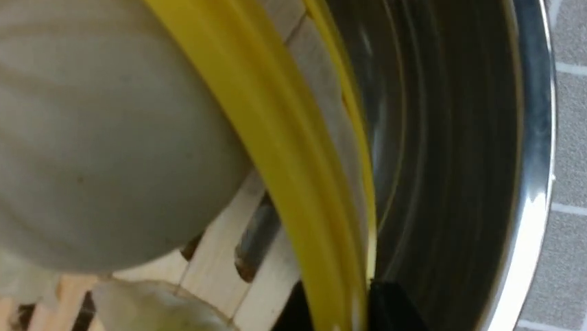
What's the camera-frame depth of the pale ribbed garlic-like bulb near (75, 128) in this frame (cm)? about 7.8 cm
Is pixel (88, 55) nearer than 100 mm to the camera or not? yep
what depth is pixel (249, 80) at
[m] about 0.068 m
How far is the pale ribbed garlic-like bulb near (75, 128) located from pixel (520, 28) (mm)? about 98 mm
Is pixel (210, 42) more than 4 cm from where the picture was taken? yep
